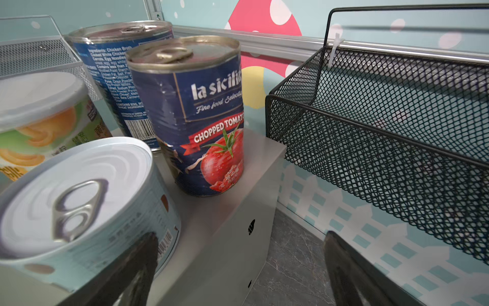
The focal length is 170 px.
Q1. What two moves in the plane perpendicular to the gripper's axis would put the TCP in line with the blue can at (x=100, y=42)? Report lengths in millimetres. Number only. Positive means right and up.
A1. (-104, 95)

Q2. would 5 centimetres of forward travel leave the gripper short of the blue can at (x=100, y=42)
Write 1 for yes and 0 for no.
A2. 1

